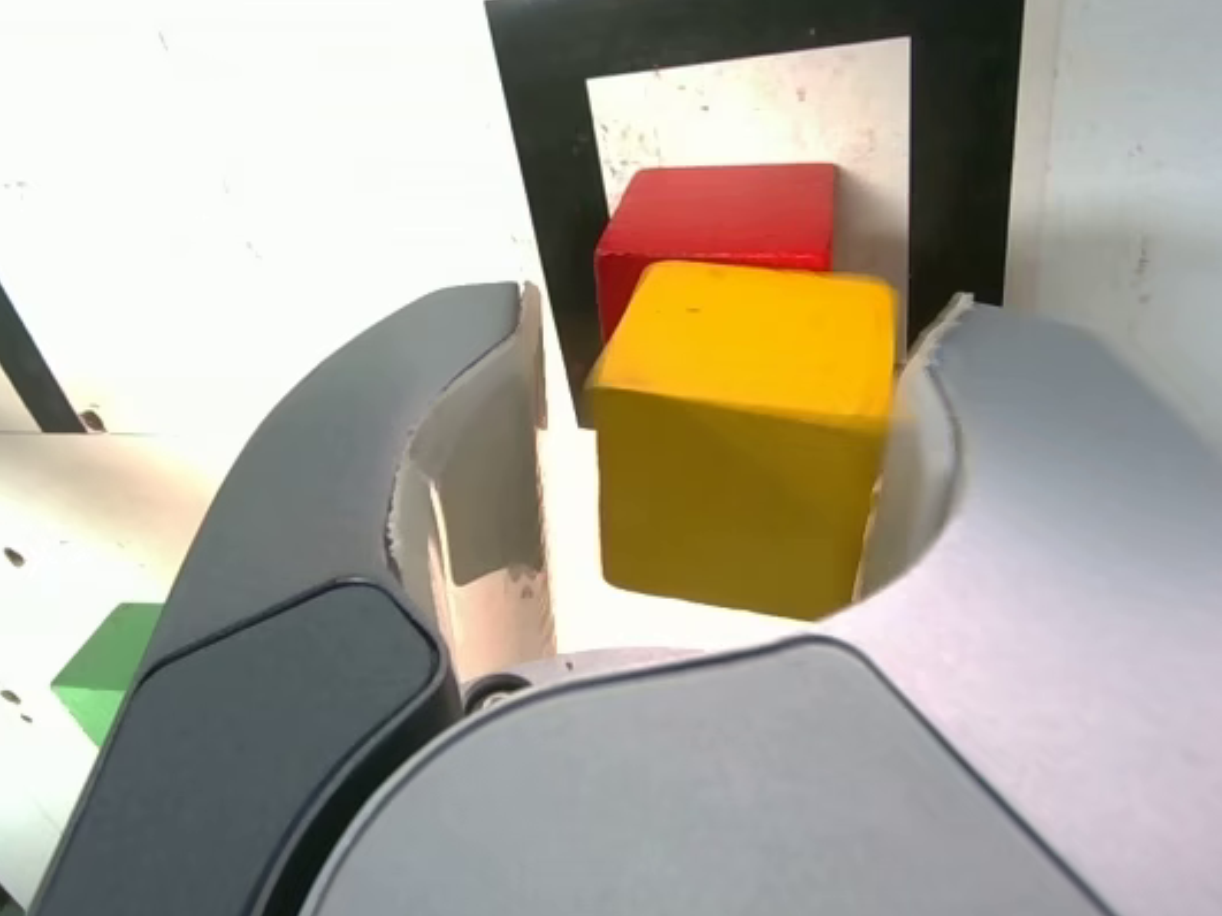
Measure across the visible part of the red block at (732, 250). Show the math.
Real size ≈ 4.0 cm
Opposite edges: (598, 255), (830, 247)
Apparent size = √((830 - 598)² + (255 - 247)²) = 232 px
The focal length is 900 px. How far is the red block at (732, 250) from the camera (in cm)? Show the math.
Depth = focal length · real size / apparent size = 900 · 4.0 / 232 = 15.5 cm
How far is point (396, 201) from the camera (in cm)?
21.0
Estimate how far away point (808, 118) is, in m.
0.17
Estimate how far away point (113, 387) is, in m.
0.28
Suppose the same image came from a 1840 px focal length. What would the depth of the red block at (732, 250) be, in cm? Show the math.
Depth = focal length · real size / apparent size = 1840 · 4.0 / 232 = 31.7 cm
